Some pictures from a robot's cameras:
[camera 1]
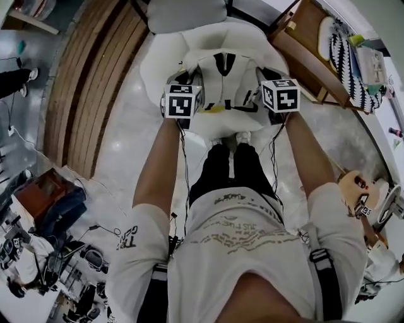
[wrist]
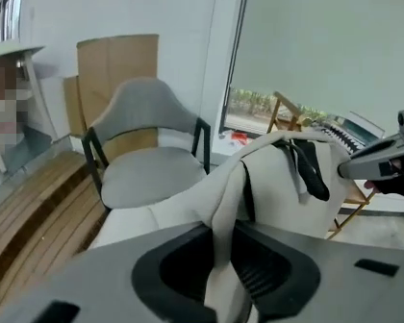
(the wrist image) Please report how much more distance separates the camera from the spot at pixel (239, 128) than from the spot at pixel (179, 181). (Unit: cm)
45 cm.
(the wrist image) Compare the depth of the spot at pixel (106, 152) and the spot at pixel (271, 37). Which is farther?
The spot at pixel (106, 152).
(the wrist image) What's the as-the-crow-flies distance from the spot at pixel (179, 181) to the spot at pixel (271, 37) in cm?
92 cm.
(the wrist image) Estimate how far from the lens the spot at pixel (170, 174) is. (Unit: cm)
62 cm.
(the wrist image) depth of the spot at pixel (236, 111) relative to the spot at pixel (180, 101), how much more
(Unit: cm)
28 cm.
